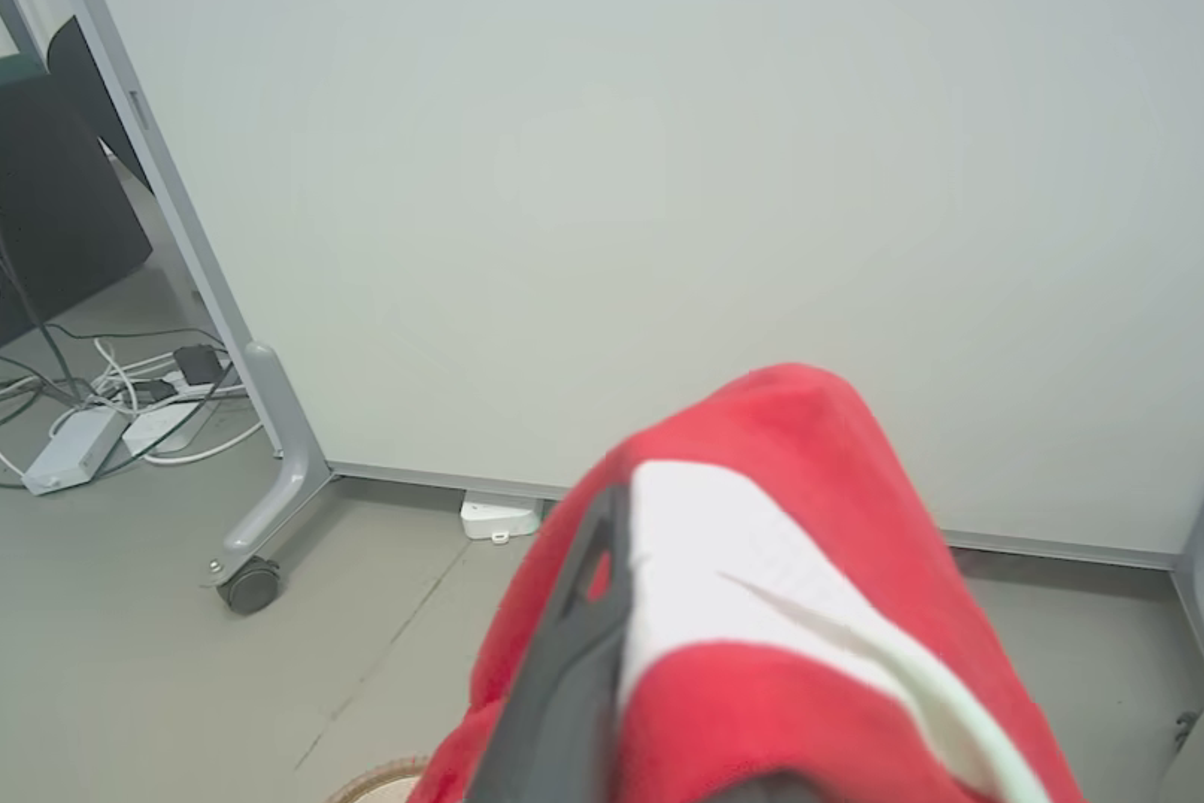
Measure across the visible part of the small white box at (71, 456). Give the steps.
Physical size ≈ 16.6 cm
Edge pixels: (45, 492), (108, 409)
Size in pixels = √((108 - 45)² + (492 - 409)²) = 104 px
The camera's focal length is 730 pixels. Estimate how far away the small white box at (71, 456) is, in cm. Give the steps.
Distance from the camera = focal length × physical size / size in pixels = 730 × 16.6 / 104 = 116.5 cm
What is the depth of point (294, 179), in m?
0.660
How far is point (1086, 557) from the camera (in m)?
0.667
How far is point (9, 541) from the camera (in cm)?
96.8
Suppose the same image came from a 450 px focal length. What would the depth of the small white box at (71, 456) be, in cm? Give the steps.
Distance from the camera = focal length × physical size / size in pixels = 450 × 16.6 / 104 = 71.8 cm
